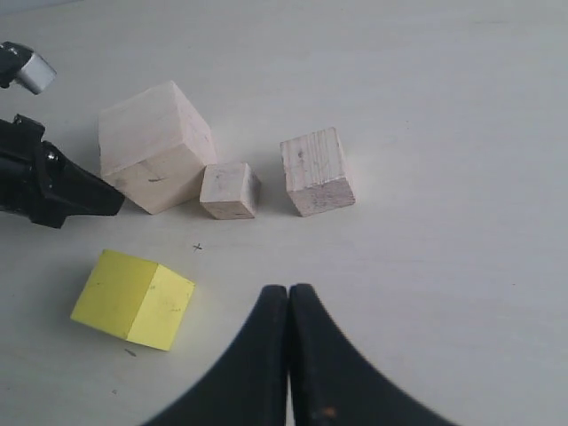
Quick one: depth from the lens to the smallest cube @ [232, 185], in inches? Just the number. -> 15.0
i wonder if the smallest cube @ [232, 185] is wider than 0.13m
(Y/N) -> N
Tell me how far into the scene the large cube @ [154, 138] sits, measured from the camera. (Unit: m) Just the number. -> 0.379
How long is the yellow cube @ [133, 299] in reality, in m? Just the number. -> 0.083
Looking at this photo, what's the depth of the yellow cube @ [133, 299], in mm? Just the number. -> 335
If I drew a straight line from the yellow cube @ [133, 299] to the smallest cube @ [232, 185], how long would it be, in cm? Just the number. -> 12.1
